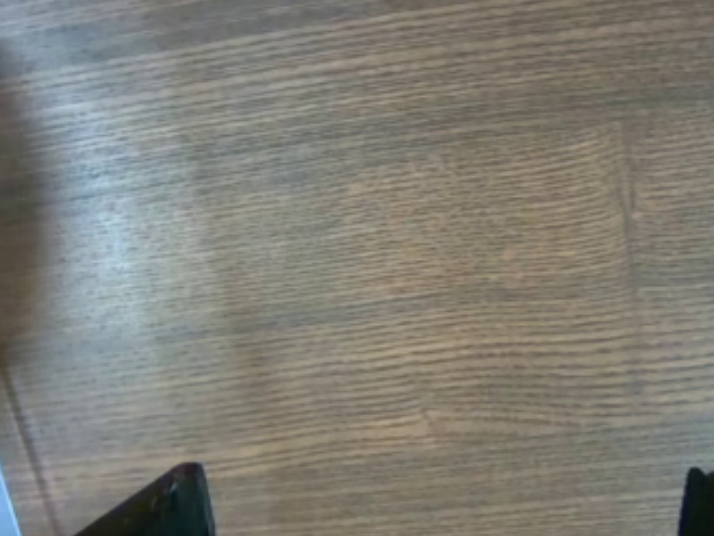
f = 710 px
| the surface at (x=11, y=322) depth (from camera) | 27.5 centimetres |
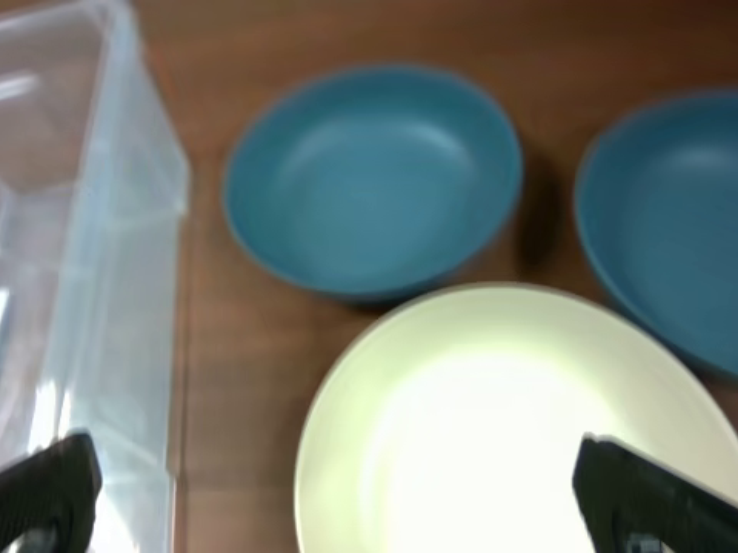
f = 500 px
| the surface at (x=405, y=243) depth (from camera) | 36.0 centimetres |
